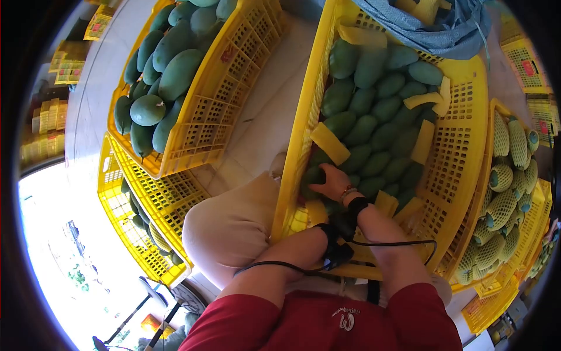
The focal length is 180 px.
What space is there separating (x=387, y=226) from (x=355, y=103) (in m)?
0.347

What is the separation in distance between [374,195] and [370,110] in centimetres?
25.7

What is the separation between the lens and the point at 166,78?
10.71 inches

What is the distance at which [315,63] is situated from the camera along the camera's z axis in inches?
9.69

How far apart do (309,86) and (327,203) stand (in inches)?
14.48

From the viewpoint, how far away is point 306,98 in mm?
261

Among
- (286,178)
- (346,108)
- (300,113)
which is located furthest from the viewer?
(346,108)

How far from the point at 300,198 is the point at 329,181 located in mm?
174

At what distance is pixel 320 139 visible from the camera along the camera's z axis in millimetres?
445

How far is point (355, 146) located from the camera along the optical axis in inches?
19.43

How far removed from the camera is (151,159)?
36.8 centimetres

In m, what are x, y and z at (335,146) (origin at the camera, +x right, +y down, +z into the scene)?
(0.112, -0.079, 0.463)

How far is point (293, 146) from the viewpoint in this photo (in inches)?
11.04

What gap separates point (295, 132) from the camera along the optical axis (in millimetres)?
274

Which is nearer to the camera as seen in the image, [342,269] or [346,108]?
[342,269]

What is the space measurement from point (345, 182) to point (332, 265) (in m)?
0.210

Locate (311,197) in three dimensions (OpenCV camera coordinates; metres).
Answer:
(0.061, 0.068, 0.579)

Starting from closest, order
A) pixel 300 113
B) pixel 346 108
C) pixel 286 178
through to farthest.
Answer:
pixel 300 113 → pixel 286 178 → pixel 346 108

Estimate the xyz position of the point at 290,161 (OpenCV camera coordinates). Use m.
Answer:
(-0.005, -0.024, 0.287)

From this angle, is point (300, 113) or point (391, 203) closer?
point (300, 113)

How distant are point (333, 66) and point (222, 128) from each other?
1.277 feet

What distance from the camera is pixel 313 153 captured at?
1.812 feet
